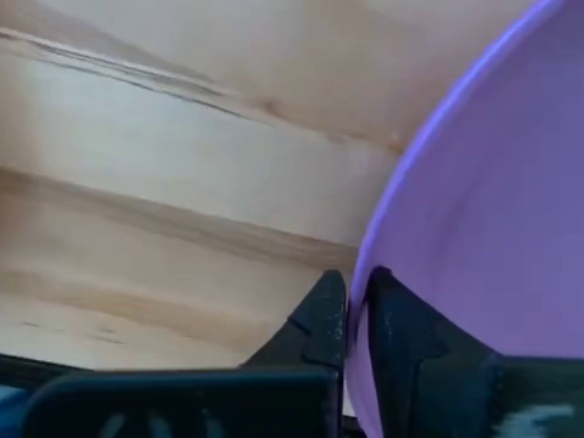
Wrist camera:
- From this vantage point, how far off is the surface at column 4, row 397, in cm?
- About 19.4 cm
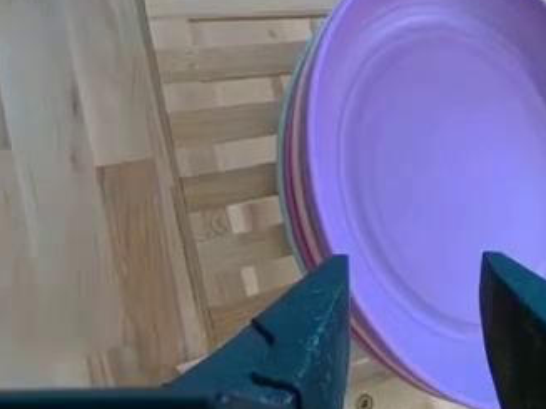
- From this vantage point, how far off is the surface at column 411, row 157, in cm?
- About 22.1 cm
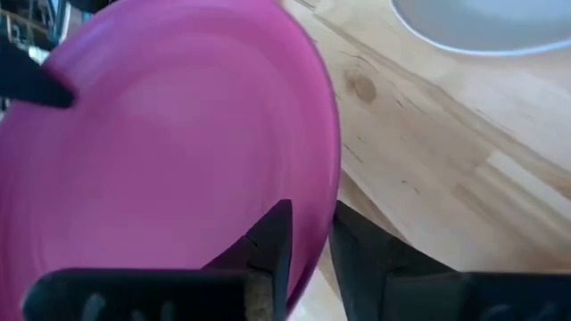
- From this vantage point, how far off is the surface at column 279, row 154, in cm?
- About 12.8 cm
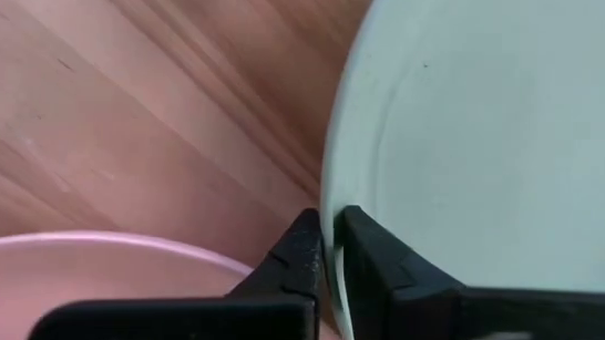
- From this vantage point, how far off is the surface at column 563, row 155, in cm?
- About 12.5 cm
